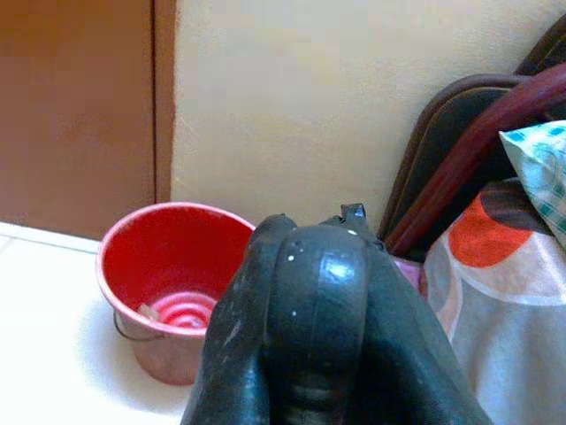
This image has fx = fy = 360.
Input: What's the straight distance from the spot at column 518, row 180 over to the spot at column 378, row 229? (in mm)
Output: 293 mm
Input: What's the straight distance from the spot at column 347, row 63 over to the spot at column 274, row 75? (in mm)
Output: 117 mm
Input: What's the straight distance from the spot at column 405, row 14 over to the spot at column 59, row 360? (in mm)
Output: 886 mm
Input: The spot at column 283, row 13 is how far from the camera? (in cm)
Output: 52.1 cm
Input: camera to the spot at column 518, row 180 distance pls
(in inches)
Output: 19.0 in
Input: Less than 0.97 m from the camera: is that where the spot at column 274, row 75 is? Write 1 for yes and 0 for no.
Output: 1
